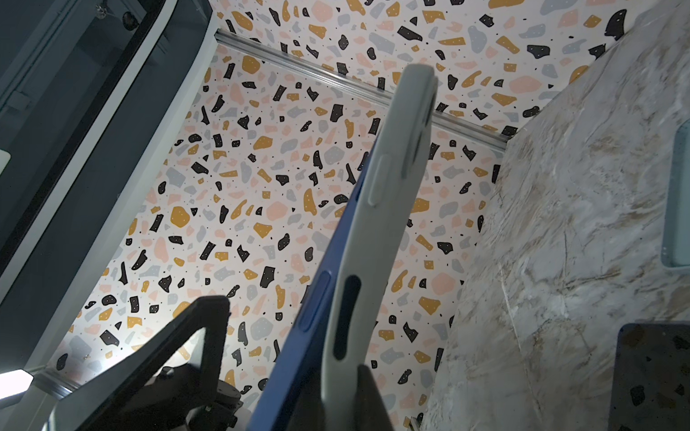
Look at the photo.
Prompt: Which is more close to camera, point <324, 415> or point <559, 357>?
Response: Point <324, 415>.

Prompt: Quick one: depth of point <129, 343> (m)?
Response: About 0.812 metres.

Prompt: How far off is point <8, 19> from whoever took this picture (m)?
Response: About 1.689 metres.

Prompt: Point <668, 285> to point <8, 19>, how far (m)?
Response: About 2.867 metres.

